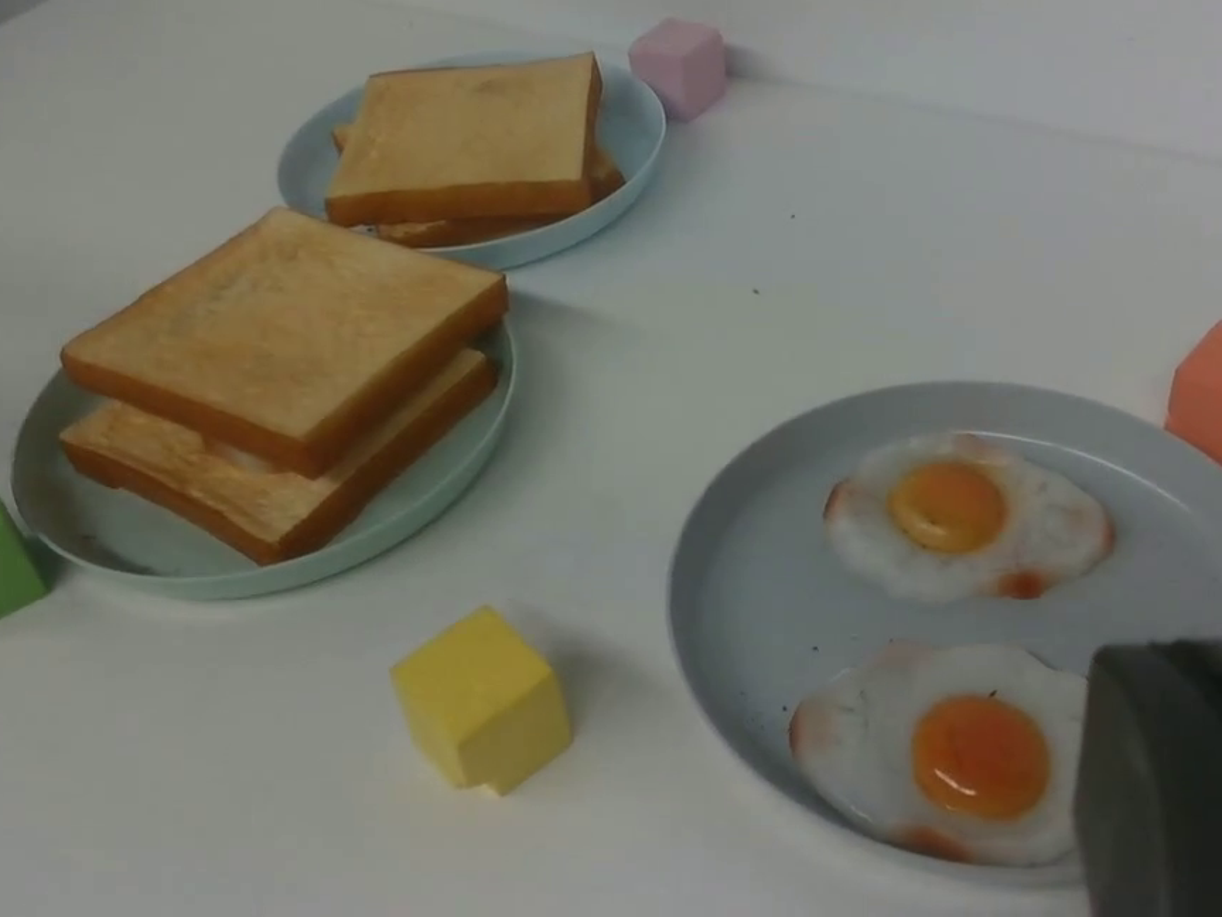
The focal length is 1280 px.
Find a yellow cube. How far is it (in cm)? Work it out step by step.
Pixel: (475, 685)
Edges: (434, 638), (533, 773)
Size in pixels = √((533 - 434)² + (773 - 638)²) = 167 px
Physical size ≈ 4.8 cm
Distance = focal length × physical size / size in pixels = 1280 × 4.8 / 167 = 36.8 cm
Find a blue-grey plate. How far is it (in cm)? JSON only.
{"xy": [632, 122], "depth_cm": 63.0}
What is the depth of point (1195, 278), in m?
0.512
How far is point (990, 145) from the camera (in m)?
0.600
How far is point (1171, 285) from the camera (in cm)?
51.1
